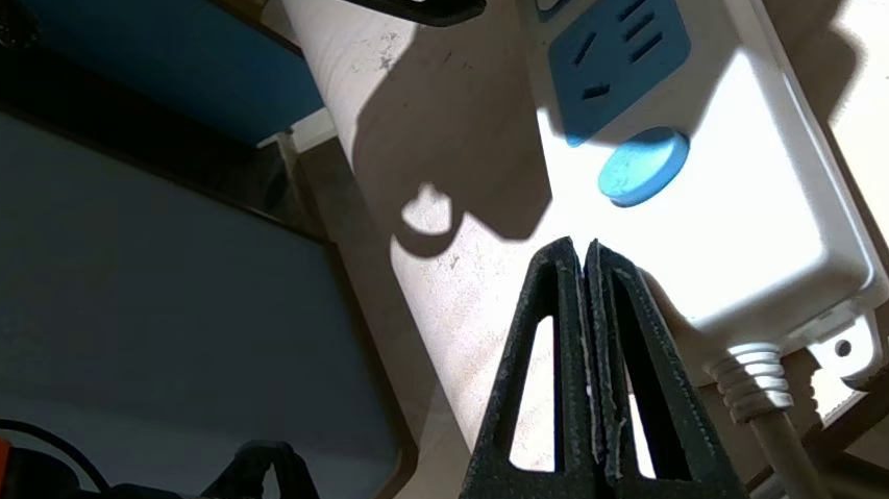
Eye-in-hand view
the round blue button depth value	135 mm
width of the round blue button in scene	19 mm
